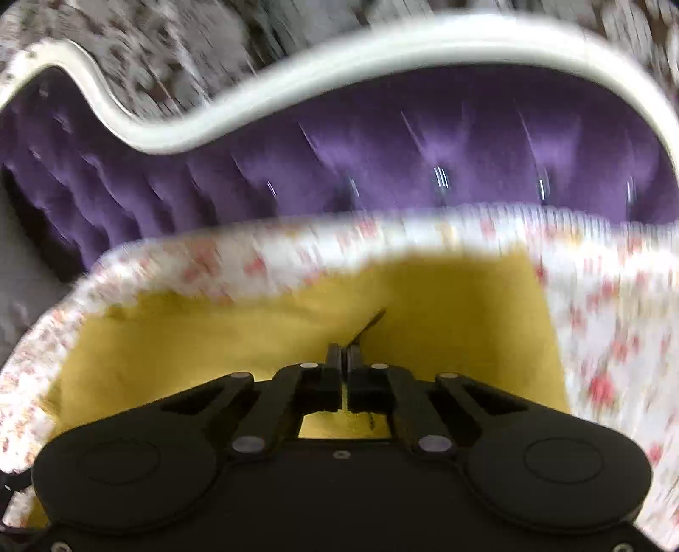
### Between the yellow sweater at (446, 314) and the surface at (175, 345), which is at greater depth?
surface at (175, 345)

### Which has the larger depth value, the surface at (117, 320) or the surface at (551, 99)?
surface at (117, 320)

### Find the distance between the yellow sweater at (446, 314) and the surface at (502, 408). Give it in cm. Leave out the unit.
10.8

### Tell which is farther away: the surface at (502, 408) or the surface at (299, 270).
surface at (299, 270)

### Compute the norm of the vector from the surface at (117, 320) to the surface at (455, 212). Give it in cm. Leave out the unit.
34.9

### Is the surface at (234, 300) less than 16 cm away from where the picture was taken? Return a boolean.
False

